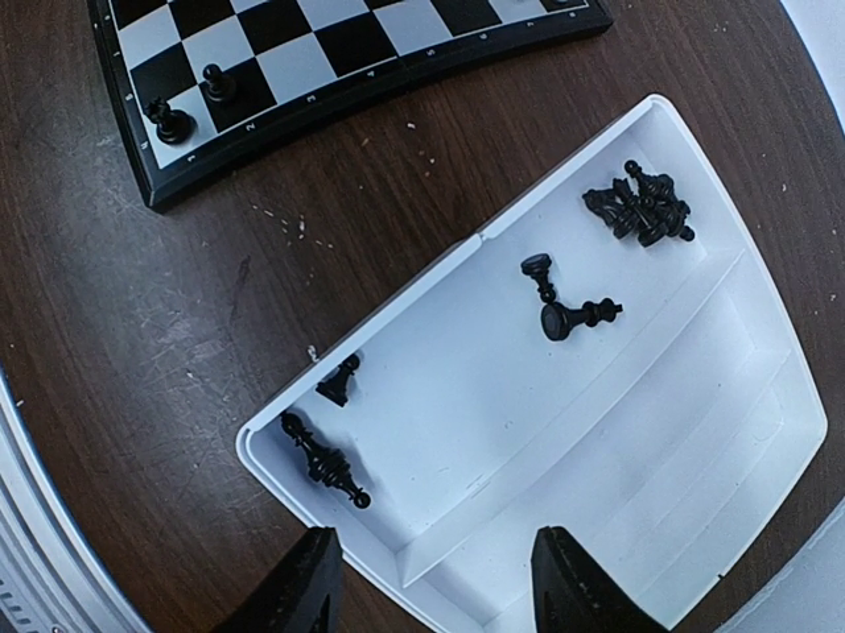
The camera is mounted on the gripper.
What's the fingertip-to-target distance if the target is the black chessman at (x=330, y=468)? Tell me briefly.
=> approx 11.1 cm
What's the fingertip-to-target distance if the target is the white tray at (x=655, y=434)? Tell me briefly.
=> approx 19.9 cm
What's the fingertip-to-target distance if the target is the board at (x=306, y=60)? Tell me briefly.
=> approx 21.2 cm
What's the fingertip-to-target distance if the target is the pawn at (x=338, y=388)? Tell me briefly.
=> approx 11.7 cm
